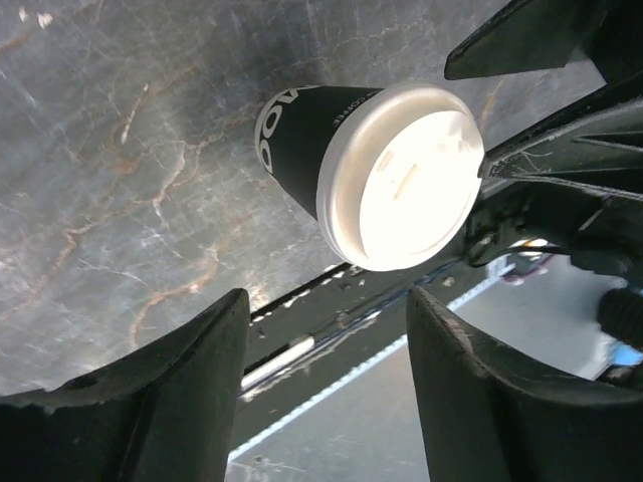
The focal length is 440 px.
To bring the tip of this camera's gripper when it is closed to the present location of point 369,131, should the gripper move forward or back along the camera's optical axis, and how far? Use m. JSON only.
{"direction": "forward", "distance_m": 0.025}

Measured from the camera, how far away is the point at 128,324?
0.902ft

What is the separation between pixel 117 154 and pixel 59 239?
5.5 cm

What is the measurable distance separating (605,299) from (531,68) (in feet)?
2.086

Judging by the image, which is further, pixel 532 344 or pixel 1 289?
pixel 532 344

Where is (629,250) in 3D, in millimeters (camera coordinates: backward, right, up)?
(-353, 257, -8)

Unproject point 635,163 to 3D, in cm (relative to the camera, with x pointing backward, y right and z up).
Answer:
(-17.7, 13.1, 3.3)

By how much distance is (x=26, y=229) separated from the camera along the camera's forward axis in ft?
0.735

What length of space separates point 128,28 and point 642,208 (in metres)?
0.401

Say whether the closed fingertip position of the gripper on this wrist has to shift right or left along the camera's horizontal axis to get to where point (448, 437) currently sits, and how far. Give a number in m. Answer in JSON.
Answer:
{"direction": "right", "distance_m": 0.026}

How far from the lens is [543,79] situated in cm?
40.1

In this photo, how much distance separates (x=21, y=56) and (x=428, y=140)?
184mm

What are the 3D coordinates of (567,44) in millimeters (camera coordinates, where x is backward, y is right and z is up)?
(-207, 120, 96)

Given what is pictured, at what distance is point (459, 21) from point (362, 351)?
291mm

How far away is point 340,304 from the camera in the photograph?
0.372 meters

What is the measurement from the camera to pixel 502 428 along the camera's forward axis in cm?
6.4

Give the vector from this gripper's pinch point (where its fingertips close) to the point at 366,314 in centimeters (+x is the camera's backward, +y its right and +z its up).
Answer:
(-24.5, 3.9, -4.8)

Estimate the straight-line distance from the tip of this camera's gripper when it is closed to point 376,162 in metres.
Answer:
0.058

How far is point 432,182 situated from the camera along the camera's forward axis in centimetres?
19.3

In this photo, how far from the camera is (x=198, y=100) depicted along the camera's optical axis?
244mm

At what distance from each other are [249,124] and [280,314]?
15.0 cm

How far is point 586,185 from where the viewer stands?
18.0 cm

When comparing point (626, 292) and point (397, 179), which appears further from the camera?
point (626, 292)

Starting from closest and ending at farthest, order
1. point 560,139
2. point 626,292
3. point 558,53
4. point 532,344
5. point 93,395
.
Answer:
point 93,395 < point 560,139 < point 558,53 < point 532,344 < point 626,292

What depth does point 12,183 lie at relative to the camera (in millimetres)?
213

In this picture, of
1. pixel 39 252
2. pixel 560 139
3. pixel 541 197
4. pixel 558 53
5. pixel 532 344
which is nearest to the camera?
pixel 560 139

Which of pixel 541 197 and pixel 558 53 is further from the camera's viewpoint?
pixel 541 197
